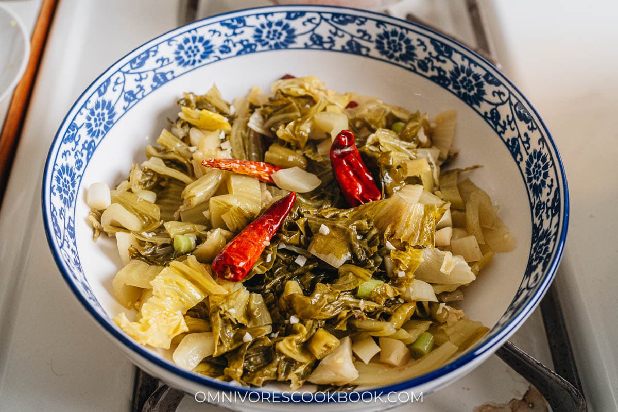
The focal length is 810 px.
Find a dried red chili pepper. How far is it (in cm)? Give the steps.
Pixel: (251, 241)
Opposite edges: (220, 276), (295, 192)
Size in pixels = √((295 - 220)² + (276 - 192)²) = 113 px
Physical size ≈ 4.6 cm
Distance = focal length × physical size / size in pixels = 810 × 4.6 / 113 = 33.0 cm
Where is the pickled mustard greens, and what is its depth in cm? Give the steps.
Pixel: (315, 253)
Opposite edges: (90, 222), (510, 250)
Size in pixels = √((510 - 90)² + (250 - 222)²) = 421 px
Physical size ≈ 18.0 cm
Distance = focal length × physical size / size in pixels = 810 × 18.0 / 421 = 34.6 cm
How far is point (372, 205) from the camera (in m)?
0.351
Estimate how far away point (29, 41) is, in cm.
47.1
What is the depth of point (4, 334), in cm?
35.9
